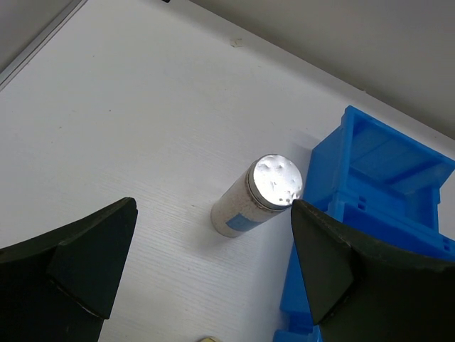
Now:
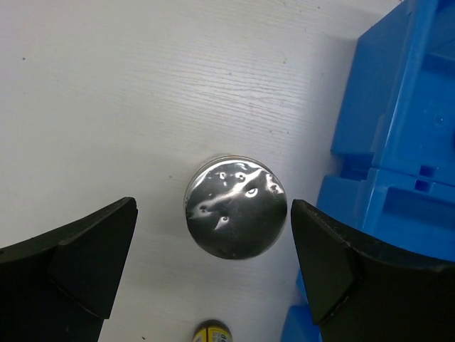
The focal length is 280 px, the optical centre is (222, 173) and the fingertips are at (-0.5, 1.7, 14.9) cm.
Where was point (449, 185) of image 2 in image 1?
[374, 209]
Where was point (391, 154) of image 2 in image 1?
[344, 185]
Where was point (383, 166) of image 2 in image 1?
[340, 191]
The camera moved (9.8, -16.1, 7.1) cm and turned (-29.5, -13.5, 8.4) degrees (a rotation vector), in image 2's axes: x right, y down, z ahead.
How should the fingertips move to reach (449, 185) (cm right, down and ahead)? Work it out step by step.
In image 1: (374, 209)
Lens distortion: small
Without the rotation = (374, 209) rotated by (29.5, 13.5, -8.4) degrees = (491, 13)
Parallax in y = 13 - 185 = -172 px
Pixels from centre = 13 - 173 = -160 px
Depth = (focal length · move down - pixels from centre · move ahead) / parallax = (280 · (-16.1) - (-160) · 7.1) / (-172) = (-4508 - (-1136)) / (-172) = -3372 / (-172) = 19.6 cm
Right of the camera ≈ 16.2 cm
Down from the camera ≈ 0.8 cm
From the fingertips = (right, down, depth) - fingertips = (16.2, 0.8, 19.6) - (-0.5, 1.7, 14.9) = (16.7, -0.9, 4.7) cm
Between the fingers? no
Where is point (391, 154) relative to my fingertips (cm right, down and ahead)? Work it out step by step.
In image 1: (344, 185)
Lens distortion: small
Without the rotation = (344, 185) rotated by (29.5, 13.5, -8.4) degrees = (451, -14)
Parallax in y = -14 - 154 = -168 px
Pixels from centre = -14 - 173 = -187 px
Depth = (focal length · move down - pixels from centre · move ahead) / parallax = (280 · (-16.1) - (-187) · 7.1) / (-168) = (-4508 - (-1327.7)) / (-168) = -3180.3 / (-168) = 18.9 cm
Right of the camera ≈ 11.6 cm
Down from the camera ≈ -1.3 cm
From the fingertips = (right, down, depth) - fingertips = (11.6, -1.3, 18.9) - (-0.5, 1.7, 14.9) = (12.1, -3.0, 4.0) cm
Between the fingers? no
